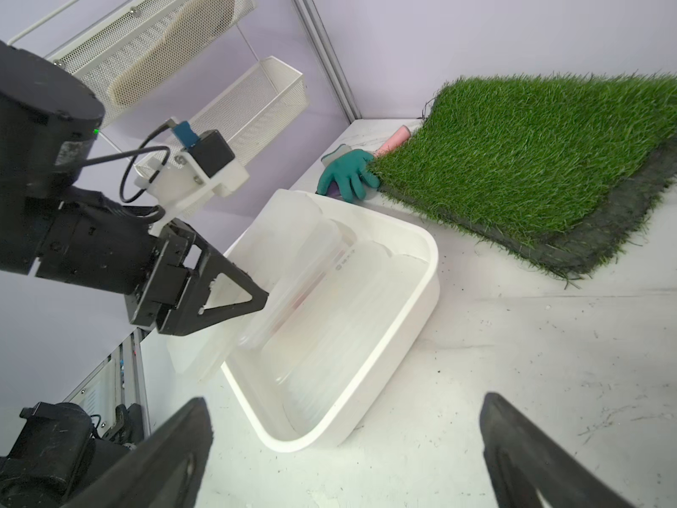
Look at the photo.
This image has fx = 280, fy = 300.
1. The white bin at (378, 374) further away than the spot at pixel (259, 148)?
no
2. Please tell me whether the spot at pixel (631, 473) or the spot at pixel (604, 305) is farther from the camera.
the spot at pixel (604, 305)
3. Depth-wise, the spot at pixel (52, 419) or the spot at pixel (488, 112): which comes first?
the spot at pixel (52, 419)
4. Are the camera and the spot at pixel (72, 343) separated by more than 100 cm?
no
5. What distance separates the spot at pixel (384, 398) from the camera in cm?
29.7 cm
6. If you stretched a string from the white bin at (378, 374) straight to the spot at pixel (384, 398), how long would it be in cm?
4.8 cm
